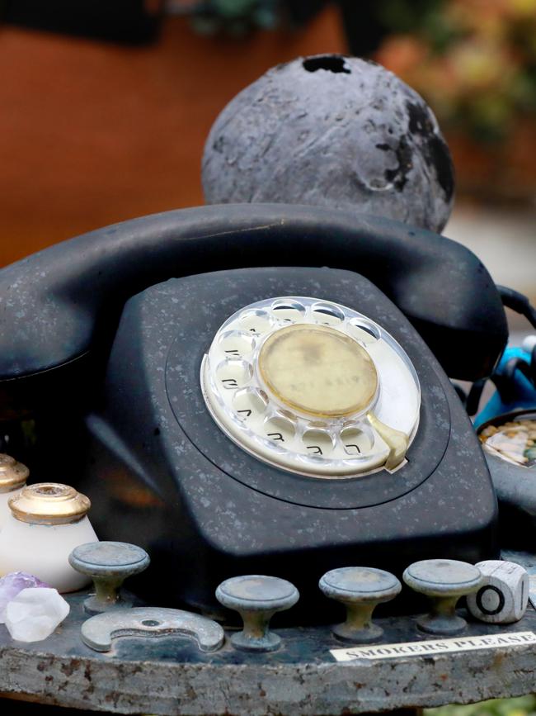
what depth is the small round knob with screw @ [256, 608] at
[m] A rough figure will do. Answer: Its depth is about 0.48m.
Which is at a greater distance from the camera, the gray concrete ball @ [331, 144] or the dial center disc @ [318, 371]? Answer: the gray concrete ball
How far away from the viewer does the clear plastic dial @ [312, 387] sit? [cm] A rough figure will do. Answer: It's roughly 55cm from the lens.
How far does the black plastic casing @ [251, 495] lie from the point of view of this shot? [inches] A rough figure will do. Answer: Close to 20in.
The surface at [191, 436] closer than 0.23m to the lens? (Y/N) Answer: N
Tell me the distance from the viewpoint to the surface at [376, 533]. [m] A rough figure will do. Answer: Depth: 0.52m.
